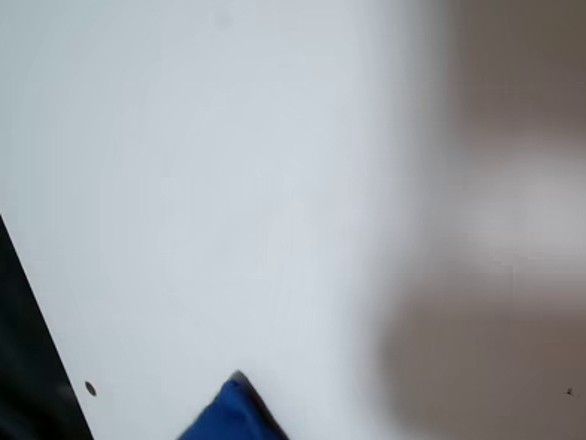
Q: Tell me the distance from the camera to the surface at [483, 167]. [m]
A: 0.090 metres
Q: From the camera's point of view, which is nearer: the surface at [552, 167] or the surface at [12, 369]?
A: the surface at [552, 167]
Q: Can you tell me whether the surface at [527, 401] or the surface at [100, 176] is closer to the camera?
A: the surface at [527, 401]
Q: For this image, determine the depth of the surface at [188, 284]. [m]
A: 0.159 metres
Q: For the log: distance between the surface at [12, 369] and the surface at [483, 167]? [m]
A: 0.397 metres
